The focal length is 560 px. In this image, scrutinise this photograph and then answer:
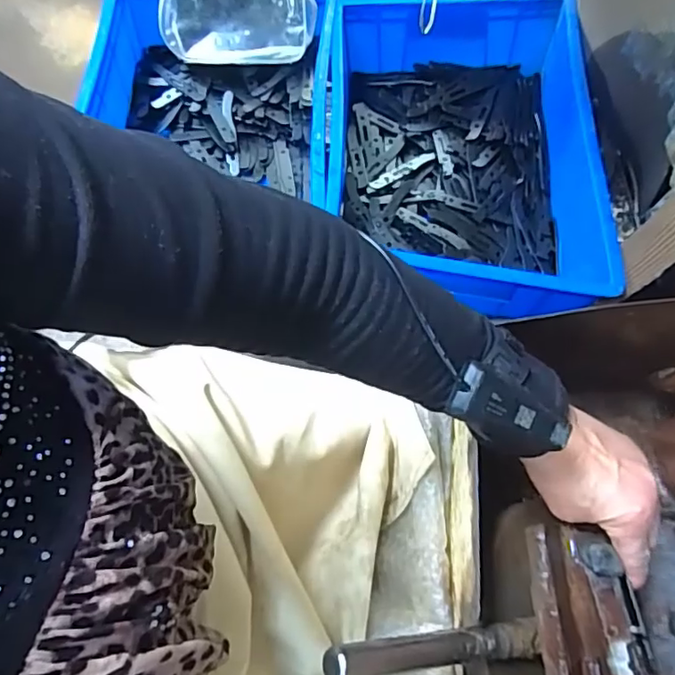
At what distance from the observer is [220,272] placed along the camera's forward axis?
0.232 m

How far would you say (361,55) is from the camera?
77.4cm

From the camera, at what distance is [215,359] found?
0.537 m

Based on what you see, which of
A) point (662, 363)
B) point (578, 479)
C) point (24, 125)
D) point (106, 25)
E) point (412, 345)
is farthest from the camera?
point (106, 25)

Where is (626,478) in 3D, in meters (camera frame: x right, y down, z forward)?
(0.195, 0.093, 0.398)

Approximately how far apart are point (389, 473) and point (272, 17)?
22.94 inches

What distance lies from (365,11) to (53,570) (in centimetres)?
73.8

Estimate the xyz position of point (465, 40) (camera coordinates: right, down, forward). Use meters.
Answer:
(0.169, -0.403, 0.736)

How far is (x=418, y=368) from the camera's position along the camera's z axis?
1.079ft

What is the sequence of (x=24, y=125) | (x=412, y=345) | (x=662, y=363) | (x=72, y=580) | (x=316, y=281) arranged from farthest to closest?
(x=662, y=363) > (x=412, y=345) > (x=316, y=281) > (x=72, y=580) > (x=24, y=125)

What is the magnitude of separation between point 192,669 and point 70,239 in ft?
0.596

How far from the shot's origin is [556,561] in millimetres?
436

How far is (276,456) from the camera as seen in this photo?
0.516 metres

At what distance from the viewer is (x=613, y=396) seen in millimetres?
628

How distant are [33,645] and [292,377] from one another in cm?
39.9

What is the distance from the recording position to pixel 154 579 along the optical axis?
22.0 centimetres

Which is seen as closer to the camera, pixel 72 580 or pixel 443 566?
pixel 72 580

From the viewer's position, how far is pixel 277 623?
1.602 feet

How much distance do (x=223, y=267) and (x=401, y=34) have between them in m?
0.648

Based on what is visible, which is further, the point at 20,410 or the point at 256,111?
the point at 256,111

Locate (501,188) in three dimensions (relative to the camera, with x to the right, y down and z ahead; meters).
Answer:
(0.208, -0.196, 0.719)

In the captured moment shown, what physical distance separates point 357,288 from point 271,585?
12.20 inches

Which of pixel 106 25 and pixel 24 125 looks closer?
pixel 24 125
